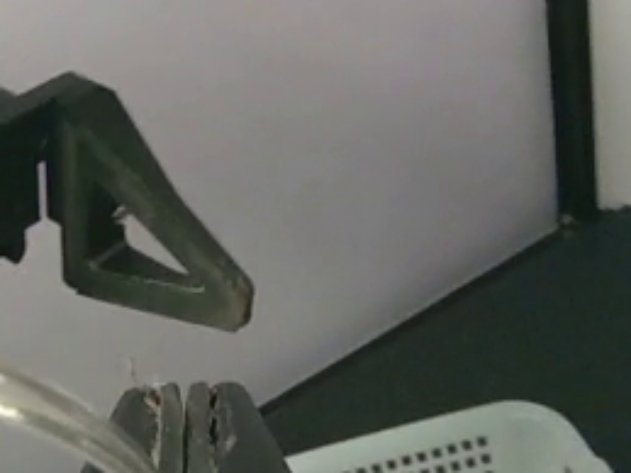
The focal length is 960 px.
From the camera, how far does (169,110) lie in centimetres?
73.3

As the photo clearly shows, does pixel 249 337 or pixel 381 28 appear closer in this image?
pixel 381 28

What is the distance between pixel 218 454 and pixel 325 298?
2.756 ft

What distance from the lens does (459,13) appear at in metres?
0.86

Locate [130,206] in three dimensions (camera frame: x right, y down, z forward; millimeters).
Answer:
(-50, -8, 258)

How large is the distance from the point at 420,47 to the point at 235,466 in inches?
31.62

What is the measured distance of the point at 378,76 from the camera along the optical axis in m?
0.84

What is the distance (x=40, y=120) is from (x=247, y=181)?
1.780 feet

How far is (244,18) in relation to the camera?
736 millimetres

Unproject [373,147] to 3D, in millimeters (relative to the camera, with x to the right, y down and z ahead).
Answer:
(51, -81, 873)

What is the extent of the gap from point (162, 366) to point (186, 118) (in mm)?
227

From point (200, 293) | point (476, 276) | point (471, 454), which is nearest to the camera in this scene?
point (200, 293)

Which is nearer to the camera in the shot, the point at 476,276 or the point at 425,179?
the point at 425,179

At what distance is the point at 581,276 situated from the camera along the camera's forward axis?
94.2 cm

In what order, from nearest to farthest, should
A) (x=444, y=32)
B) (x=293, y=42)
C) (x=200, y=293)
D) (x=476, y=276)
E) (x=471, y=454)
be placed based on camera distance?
(x=200, y=293), (x=471, y=454), (x=293, y=42), (x=444, y=32), (x=476, y=276)

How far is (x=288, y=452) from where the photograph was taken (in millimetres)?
839

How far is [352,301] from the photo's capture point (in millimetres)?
940

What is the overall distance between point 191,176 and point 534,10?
1.225ft

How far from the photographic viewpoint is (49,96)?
0.27 metres

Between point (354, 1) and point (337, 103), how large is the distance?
0.09 meters

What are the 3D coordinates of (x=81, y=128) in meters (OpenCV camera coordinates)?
(-0.066, -0.030, 0.263)

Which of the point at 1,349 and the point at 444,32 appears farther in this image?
the point at 444,32

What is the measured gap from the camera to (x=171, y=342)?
832 millimetres
